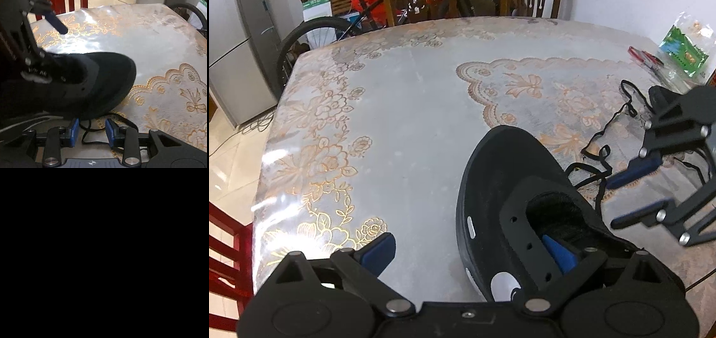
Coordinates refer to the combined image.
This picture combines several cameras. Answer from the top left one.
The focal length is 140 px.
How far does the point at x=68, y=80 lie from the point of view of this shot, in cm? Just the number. 17
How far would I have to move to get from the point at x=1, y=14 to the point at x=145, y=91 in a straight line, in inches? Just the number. 10
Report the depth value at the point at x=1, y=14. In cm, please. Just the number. 9
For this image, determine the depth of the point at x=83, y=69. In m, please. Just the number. 0.18
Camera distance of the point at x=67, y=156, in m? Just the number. 0.18
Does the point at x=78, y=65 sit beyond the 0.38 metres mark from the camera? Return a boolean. false
